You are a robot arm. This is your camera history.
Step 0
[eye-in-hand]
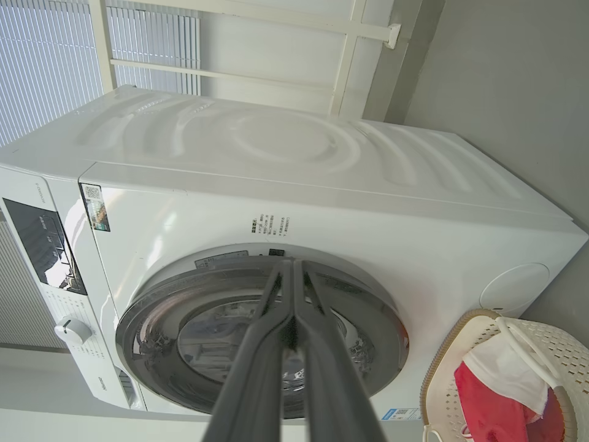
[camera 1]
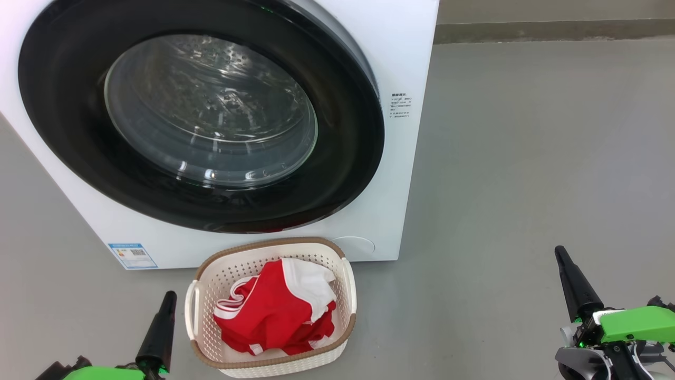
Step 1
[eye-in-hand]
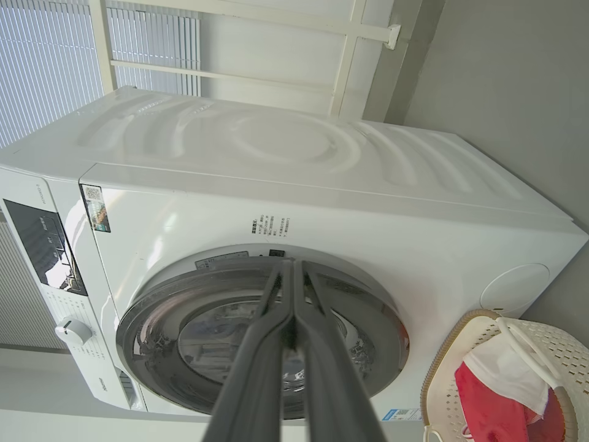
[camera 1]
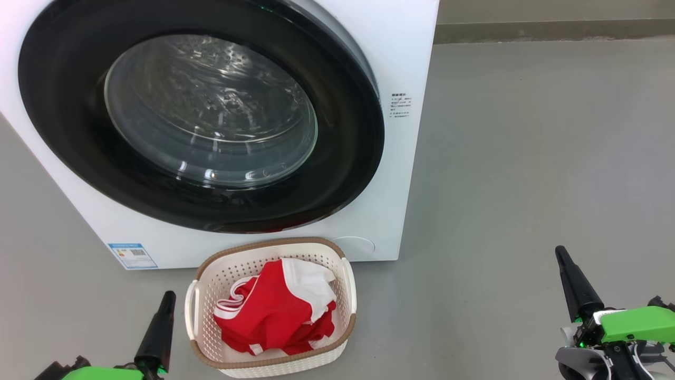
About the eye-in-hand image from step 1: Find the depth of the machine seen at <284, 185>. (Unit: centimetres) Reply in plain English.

The depth of the machine seen at <284, 185> is 41.7 centimeters.

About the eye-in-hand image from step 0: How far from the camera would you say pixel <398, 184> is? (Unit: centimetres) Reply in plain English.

Pixel <398, 184> lies at roughly 46.8 centimeters from the camera.

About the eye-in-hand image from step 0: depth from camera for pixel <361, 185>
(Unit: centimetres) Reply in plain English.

The camera sees pixel <361, 185> at a depth of 45.0 centimeters.

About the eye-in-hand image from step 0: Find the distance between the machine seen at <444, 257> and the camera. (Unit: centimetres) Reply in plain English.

Relative to the camera, the machine seen at <444, 257> sits at a depth of 44.3 centimeters.

